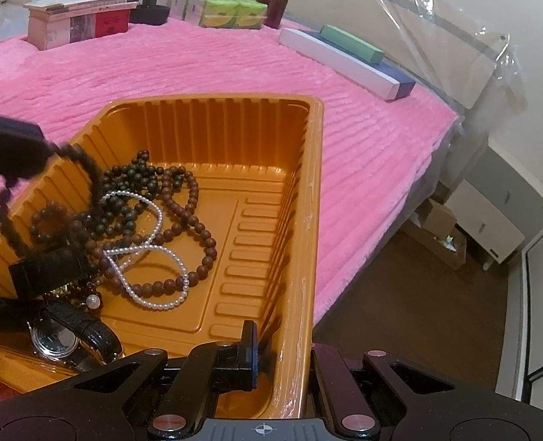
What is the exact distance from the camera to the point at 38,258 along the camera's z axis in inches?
5.48

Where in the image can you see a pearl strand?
(170, 306)

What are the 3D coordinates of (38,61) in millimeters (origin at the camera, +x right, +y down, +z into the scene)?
(-428, -313, 432)

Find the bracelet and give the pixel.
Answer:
[4,219]

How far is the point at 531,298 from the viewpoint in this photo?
3.446ft

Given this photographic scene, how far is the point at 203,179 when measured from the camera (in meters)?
0.274

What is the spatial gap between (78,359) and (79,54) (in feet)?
1.914

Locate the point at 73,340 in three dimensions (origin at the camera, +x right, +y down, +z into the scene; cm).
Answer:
(-10.4, 6.0, 13.7)

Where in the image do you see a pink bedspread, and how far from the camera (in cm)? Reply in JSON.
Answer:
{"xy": [48, 84], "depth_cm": 37.6}

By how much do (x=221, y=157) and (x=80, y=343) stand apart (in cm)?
19.5

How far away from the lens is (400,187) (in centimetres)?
42.0

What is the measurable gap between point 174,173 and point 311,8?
5.402ft

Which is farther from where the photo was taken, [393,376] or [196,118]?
[196,118]

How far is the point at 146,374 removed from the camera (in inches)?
2.80

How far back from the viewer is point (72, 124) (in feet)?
1.049

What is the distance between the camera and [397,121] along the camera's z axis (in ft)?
2.050

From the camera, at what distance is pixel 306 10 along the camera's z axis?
1477mm

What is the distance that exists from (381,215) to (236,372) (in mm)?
313

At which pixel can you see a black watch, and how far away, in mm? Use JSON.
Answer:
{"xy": [53, 340], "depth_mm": 133}

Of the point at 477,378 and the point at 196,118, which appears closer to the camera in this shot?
the point at 196,118

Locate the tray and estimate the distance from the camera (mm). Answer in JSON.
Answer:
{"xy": [221, 136], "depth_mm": 273}
